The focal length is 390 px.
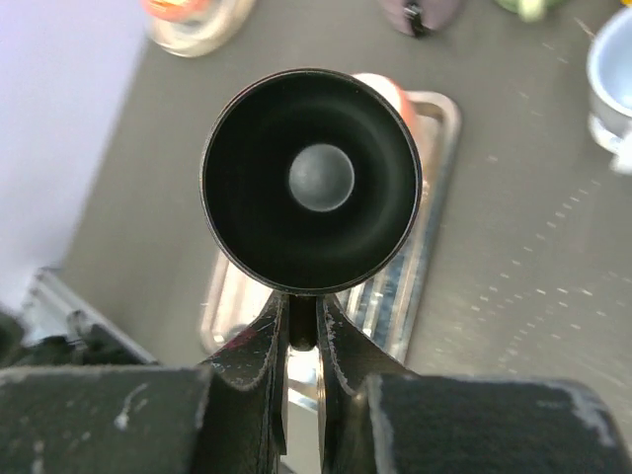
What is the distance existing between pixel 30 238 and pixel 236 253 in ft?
2.43

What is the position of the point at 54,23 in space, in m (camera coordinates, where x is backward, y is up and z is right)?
(-0.602, 0.342, -0.411)

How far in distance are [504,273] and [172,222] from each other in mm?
443

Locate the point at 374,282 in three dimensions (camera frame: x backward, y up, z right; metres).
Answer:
(-0.402, -0.044, 0.061)

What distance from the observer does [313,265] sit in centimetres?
12.5

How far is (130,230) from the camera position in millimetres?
610

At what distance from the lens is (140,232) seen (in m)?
0.60

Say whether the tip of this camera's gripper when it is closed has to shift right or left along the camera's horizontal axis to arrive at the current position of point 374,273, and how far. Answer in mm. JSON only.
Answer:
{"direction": "right", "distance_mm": 21}

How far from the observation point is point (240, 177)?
0.13 meters

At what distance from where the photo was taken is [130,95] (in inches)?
26.53

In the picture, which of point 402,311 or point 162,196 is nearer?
point 402,311

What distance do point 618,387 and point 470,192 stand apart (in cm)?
19.6

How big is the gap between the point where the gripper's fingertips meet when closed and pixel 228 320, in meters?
0.36

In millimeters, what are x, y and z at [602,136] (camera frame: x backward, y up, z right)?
(-324, 88, 243)

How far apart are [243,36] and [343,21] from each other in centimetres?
16.4

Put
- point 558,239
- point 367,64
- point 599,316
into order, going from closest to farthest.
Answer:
1. point 599,316
2. point 558,239
3. point 367,64

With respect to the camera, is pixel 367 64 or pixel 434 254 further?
pixel 367 64

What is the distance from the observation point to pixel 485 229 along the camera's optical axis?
1.180 ft

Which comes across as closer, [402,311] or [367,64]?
[402,311]

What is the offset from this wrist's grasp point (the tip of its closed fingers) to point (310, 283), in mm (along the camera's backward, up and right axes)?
(32, 7, 2)

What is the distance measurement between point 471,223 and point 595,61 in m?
0.16

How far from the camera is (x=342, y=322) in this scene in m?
0.10

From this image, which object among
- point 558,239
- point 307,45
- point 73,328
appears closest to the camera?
point 558,239

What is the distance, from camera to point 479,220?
36.4cm

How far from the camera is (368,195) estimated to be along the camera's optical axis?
13.2 cm

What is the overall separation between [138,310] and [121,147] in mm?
287

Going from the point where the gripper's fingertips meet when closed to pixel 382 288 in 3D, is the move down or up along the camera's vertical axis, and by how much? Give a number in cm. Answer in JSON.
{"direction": "down", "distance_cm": 2.9}
